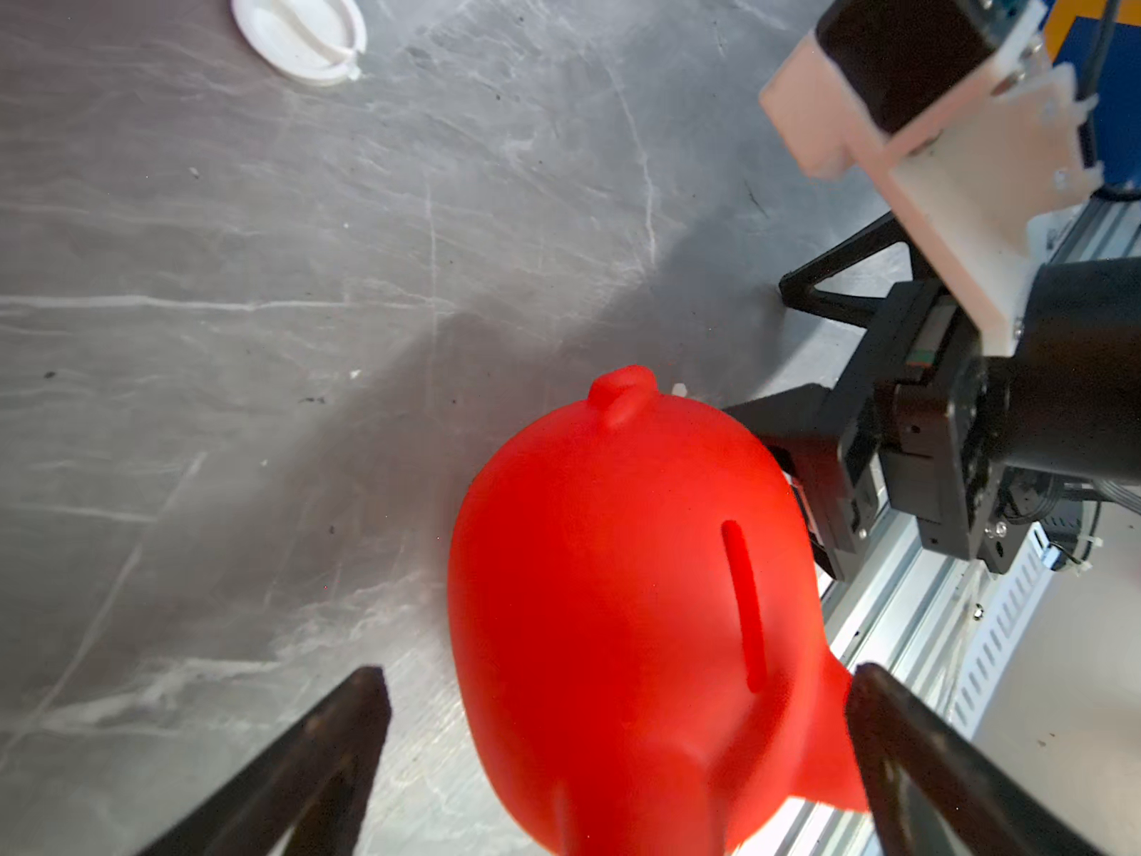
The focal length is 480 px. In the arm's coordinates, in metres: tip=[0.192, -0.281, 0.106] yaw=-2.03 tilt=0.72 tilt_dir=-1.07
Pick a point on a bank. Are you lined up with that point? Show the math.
Bank: at (620, 592)
Where the gripper would land if it went straight down: (622, 691)
Gap right in the image ~ -0.002 m
Gap up in the image ~ 0.019 m
Image right, in the arm's axes = (cos(yaw), sin(yaw)) = (cos(-2.03), sin(-2.03)) = (-0.443, -0.896)
Image up, in the arm's axes = (-sin(yaw), cos(yaw)) = (0.896, -0.443)
Move = gap right * image right + gap up * image up = -0.002 * (-0.443, -0.896) + 0.019 * (0.896, -0.443) = (0.018, -0.007) m
Goal = tip + move = (0.192, -0.281) + (0.018, -0.007) = (0.210, -0.288) m
Distance to move = sqrt(0.018**2 + (-0.007)**2) = 0.019 m
Lined up (within 0.02 m)? 0.019 < 0.02, so yes
